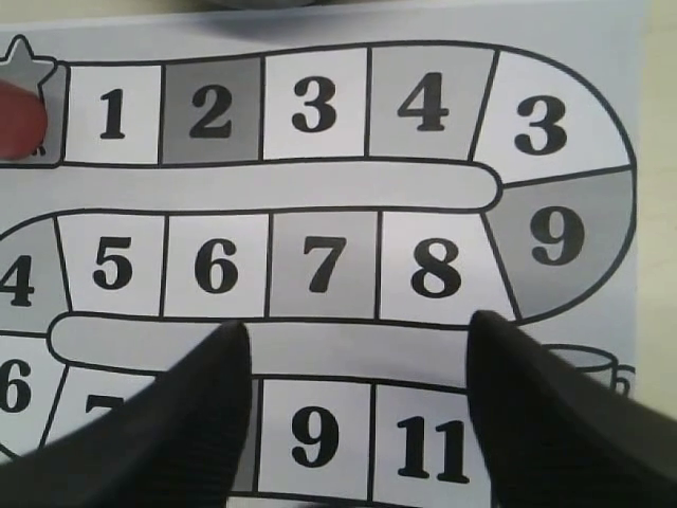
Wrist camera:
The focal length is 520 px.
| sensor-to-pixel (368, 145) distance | 8.4 inches |
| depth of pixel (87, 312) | 9.1 inches |
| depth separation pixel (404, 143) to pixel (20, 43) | 1.4 inches |
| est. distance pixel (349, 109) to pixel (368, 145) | 0.7 inches |
